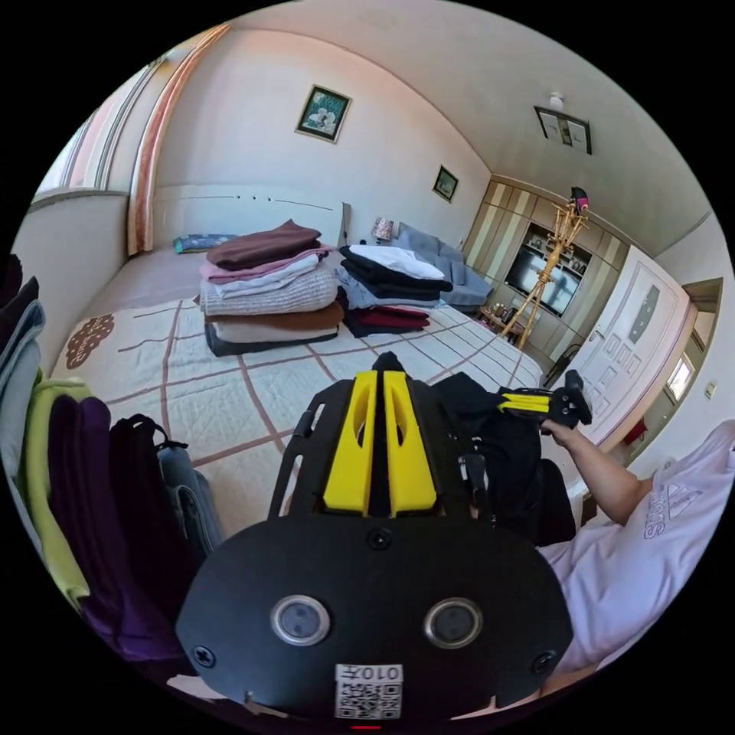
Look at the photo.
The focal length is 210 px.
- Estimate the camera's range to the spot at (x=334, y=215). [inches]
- 81.7 inches
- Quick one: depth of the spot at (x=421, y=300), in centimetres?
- 73.7 centimetres
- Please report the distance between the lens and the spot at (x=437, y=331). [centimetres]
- 98.8 centimetres
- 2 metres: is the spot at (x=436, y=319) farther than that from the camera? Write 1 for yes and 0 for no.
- 0
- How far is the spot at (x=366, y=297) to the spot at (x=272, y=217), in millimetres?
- 1968 millimetres
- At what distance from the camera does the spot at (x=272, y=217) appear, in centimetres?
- 168.2 centimetres
